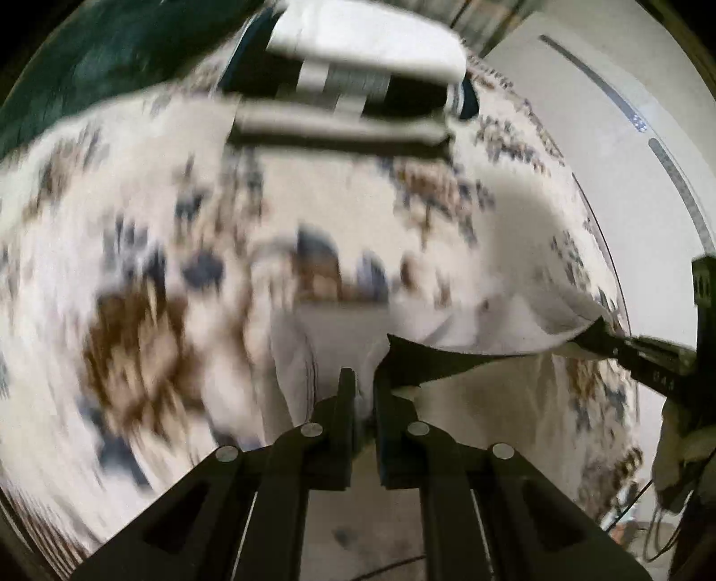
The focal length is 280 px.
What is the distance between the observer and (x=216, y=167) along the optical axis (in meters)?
0.262

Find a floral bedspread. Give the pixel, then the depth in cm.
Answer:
(135, 251), 20.5 cm

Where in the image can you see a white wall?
(627, 112)

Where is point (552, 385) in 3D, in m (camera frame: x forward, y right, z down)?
(0.280, 0.256, 0.123)

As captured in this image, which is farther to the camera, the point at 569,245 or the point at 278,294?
the point at 569,245

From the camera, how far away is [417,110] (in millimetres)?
278

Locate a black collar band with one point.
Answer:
[452,358]

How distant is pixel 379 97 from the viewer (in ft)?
0.854

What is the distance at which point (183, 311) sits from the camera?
20.8 cm

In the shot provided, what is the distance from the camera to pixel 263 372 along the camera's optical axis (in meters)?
0.212

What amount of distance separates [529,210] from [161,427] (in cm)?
57.1

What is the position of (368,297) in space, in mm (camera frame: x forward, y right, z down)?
(264, 10, 6)

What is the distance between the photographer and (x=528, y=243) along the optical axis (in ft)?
1.187

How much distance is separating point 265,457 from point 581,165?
975 millimetres

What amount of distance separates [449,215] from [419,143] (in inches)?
4.49

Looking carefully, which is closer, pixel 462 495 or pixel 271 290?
pixel 462 495

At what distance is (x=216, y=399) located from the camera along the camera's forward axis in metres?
0.192

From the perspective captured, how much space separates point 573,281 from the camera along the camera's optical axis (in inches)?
14.83
